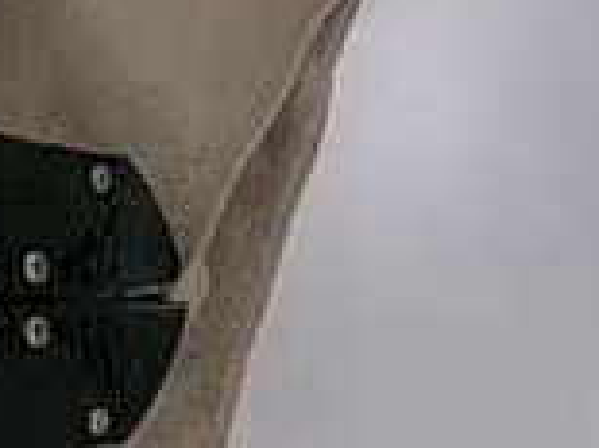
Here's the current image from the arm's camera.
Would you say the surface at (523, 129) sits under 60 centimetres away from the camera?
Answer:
Yep.
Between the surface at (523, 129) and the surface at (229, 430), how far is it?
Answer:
Somewhere around 252 millimetres.
